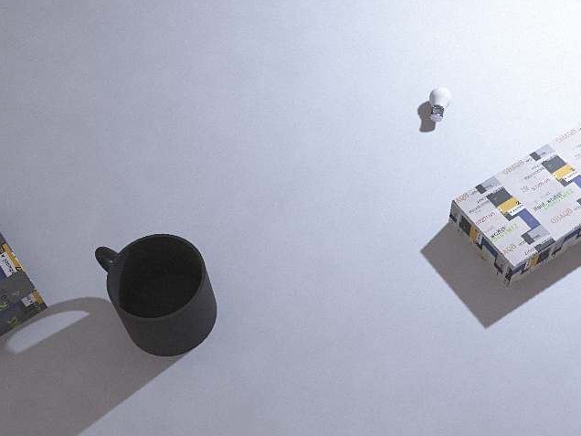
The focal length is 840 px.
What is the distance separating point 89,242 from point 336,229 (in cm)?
25.7

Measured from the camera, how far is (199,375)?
78.9 centimetres

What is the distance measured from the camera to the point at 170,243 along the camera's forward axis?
0.794 m

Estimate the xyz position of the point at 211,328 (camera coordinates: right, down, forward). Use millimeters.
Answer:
(-76, 106, 811)

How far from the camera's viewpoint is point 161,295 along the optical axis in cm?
83.3

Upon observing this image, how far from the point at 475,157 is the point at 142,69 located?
16.04 inches

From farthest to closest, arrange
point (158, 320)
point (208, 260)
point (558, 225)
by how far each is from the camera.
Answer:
1. point (208, 260)
2. point (558, 225)
3. point (158, 320)

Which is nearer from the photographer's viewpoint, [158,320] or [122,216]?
[158,320]

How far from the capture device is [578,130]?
0.865 meters

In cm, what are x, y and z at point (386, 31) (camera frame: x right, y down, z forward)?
(11.8, -22.8, 101.5)

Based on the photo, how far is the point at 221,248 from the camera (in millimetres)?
863

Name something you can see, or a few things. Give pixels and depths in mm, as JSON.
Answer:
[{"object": "mug", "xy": [160, 291], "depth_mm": 836}, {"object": "bulb", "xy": [438, 102], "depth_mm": 922}, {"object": "box", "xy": [547, 202], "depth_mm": 819}]

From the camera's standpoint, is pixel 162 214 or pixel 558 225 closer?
pixel 558 225

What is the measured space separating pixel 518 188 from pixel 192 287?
340 millimetres

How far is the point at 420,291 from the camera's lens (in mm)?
821

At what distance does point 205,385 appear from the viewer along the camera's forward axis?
0.783m

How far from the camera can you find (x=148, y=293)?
0.835 meters

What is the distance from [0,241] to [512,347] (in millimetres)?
508
